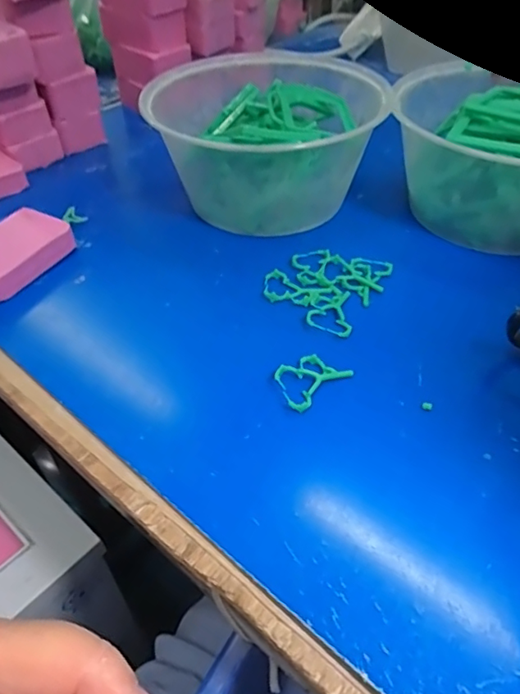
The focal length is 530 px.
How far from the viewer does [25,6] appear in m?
0.384

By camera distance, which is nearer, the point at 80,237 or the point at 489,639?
the point at 489,639

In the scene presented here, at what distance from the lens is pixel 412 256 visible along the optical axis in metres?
0.353

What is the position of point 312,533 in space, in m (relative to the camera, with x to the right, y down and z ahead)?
(0.022, 0.077, 0.218)

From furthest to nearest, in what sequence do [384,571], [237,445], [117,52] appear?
1. [117,52]
2. [237,445]
3. [384,571]

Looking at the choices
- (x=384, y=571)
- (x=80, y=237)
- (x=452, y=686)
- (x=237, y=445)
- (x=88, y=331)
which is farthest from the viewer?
(x=80, y=237)

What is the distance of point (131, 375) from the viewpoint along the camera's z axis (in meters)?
0.283

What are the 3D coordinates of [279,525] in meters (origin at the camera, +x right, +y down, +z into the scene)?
(0.008, 0.074, 0.220)

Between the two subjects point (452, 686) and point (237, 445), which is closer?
point (452, 686)

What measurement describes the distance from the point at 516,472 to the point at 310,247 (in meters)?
0.189

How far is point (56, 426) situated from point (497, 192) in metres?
0.286

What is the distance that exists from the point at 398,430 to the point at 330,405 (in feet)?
0.113

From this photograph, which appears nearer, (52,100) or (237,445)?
(237,445)

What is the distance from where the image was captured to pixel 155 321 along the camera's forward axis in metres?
0.313

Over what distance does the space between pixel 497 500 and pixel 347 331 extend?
0.376ft

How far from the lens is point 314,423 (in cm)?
25.7

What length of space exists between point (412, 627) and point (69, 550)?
0.263m

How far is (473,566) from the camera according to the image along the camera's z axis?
0.208 m

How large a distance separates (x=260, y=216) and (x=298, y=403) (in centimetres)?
15.7

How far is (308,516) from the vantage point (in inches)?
8.82

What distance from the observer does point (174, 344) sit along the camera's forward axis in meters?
0.302

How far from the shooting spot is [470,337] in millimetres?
298

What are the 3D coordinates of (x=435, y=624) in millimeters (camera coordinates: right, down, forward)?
(64, 101, 193)
